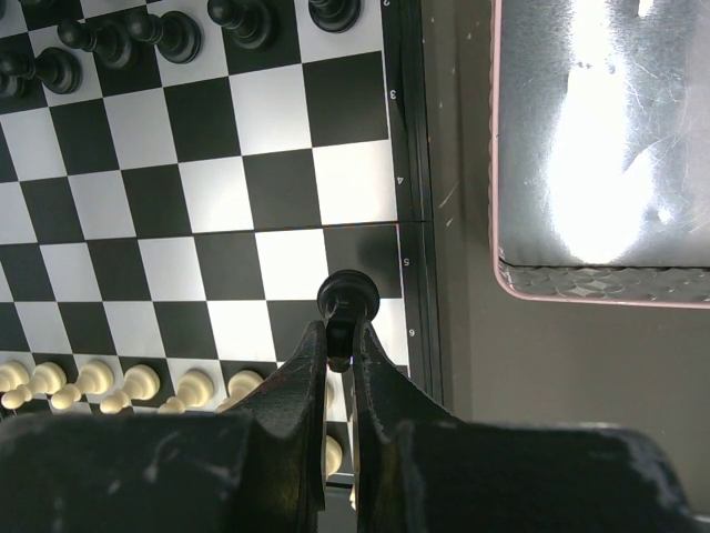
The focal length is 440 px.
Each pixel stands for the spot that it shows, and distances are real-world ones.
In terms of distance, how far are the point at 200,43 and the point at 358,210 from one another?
10.3 centimetres

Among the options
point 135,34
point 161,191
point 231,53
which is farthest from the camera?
point 161,191

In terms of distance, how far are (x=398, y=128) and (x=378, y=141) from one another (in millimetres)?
10

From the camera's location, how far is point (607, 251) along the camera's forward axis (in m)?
0.193

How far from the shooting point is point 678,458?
0.213 meters

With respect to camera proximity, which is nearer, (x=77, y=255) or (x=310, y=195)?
(x=310, y=195)

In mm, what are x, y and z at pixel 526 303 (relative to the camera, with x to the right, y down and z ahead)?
(83, 16, 211)

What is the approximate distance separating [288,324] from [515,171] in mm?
132

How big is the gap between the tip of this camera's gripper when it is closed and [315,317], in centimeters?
7.3

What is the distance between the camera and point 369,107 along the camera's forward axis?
0.184 m

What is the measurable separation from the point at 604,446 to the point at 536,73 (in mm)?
185

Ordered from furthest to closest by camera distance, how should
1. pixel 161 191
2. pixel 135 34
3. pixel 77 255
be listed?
pixel 77 255 > pixel 161 191 > pixel 135 34

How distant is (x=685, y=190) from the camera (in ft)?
0.589

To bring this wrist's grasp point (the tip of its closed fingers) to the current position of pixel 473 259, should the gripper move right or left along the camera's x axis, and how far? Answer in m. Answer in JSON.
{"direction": "right", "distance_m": 0.061}

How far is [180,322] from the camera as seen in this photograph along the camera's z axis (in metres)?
0.243

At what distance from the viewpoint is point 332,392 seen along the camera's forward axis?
3.40 inches

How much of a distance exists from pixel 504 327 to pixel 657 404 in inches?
3.20

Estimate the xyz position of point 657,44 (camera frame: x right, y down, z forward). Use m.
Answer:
(0.119, -0.088, 0.169)

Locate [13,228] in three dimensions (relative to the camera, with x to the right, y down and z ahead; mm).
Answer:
(-203, -25, 255)

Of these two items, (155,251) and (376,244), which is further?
(155,251)

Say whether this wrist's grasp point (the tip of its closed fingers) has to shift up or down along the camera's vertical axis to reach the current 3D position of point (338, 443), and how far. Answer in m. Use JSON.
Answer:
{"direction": "down", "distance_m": 0.021}

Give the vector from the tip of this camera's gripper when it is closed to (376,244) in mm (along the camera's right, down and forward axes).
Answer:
(14, -32, 52)

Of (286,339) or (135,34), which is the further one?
(286,339)

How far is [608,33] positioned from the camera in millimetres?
171

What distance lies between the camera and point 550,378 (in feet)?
0.715

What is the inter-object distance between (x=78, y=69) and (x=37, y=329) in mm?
165

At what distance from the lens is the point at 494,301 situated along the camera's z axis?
0.215 m
